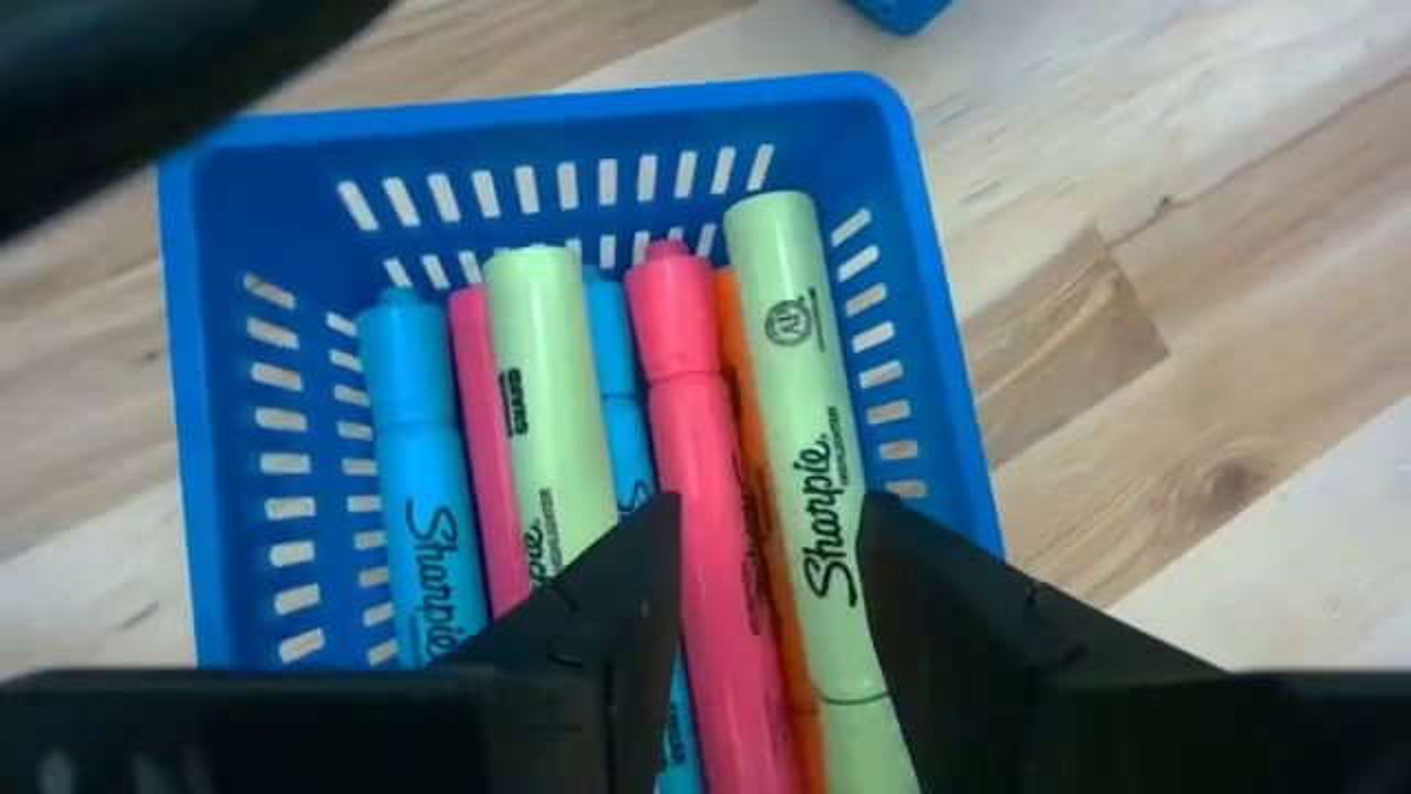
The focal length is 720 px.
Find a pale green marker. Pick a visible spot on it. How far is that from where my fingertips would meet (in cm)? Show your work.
Where the fingertips would meet: at (776, 529), depth ≈ 11.0 cm
Pale green marker: at (772, 221), depth ≈ 12.4 cm
Ahead = object depth - fingertip depth = 12.4 - 11.0 = 1.4 cm
Right of the fingertips ≈ 0.1 cm
Down from the fingertips ≈ -5.1 cm
Total distance = √(ahead² + right² + down²) = √(1.4² + 0.1² + (-5.1)²) = 5.3 cm
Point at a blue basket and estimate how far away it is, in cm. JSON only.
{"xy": [325, 206], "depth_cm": 11.7}
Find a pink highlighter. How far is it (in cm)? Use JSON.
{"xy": [733, 658], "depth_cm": 12.6}
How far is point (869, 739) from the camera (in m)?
0.12
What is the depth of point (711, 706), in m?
0.13
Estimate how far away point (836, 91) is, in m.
0.12
